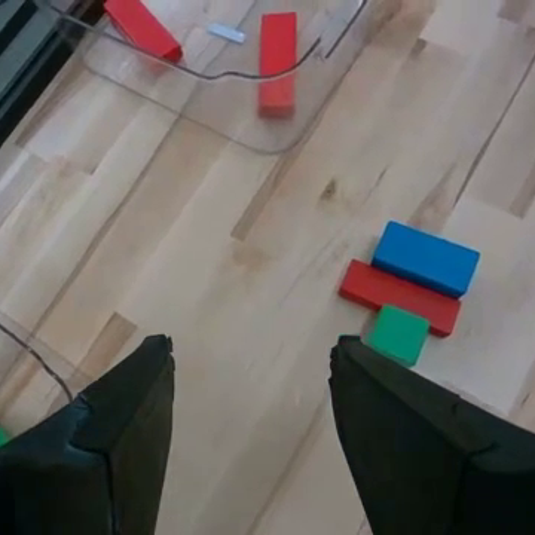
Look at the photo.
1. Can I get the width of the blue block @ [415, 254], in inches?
That'd be about 1.3 inches.
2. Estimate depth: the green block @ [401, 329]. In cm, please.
Close to 29.7 centimeters.
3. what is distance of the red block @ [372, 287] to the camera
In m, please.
The red block @ [372, 287] sits about 0.320 meters away.
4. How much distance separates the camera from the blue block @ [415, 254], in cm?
Depth: 30.9 centimeters.
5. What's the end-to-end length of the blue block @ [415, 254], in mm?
Best guess, 59 millimeters.
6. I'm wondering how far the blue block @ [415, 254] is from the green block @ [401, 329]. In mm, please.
Somewhere around 50 millimeters.
